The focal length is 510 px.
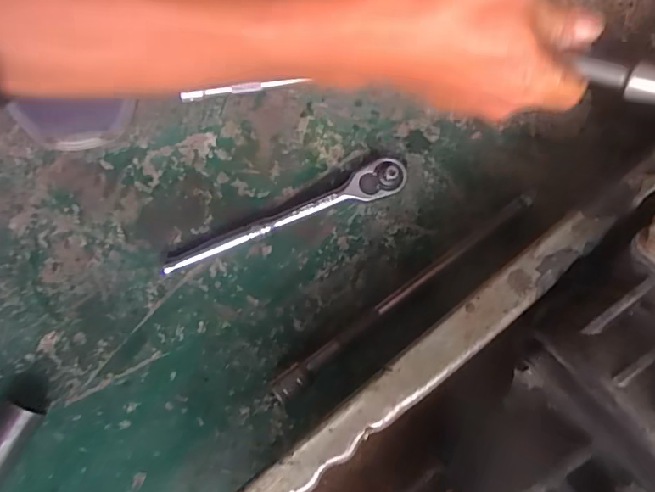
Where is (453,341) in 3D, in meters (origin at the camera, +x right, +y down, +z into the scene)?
(0.068, 0.052, 0.275)

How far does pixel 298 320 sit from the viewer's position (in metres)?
0.38

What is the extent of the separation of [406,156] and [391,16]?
0.20 m

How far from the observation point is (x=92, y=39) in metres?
0.20

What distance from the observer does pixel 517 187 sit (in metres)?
0.41

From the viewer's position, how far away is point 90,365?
35.9 centimetres

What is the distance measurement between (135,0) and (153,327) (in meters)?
0.23

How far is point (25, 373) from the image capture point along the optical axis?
0.35 meters

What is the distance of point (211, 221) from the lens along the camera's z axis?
391mm

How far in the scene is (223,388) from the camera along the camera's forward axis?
363mm

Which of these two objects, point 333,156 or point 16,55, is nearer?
point 16,55

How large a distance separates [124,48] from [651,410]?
11.16 inches

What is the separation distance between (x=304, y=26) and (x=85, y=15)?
0.09 m

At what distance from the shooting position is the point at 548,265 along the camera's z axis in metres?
0.29

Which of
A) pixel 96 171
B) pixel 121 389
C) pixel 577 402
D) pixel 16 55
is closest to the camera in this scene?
pixel 16 55

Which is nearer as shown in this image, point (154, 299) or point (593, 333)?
point (593, 333)

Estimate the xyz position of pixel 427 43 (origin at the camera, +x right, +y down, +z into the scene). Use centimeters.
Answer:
(4.4, -9.0, 22.7)

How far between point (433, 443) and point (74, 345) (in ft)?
0.86

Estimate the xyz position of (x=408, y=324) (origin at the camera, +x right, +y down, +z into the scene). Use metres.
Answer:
(0.062, 0.060, 0.386)

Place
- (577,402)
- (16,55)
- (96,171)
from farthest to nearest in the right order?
(96,171) > (577,402) > (16,55)

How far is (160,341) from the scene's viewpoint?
36.8cm

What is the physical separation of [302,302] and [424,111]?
18.7 cm

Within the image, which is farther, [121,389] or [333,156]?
[333,156]
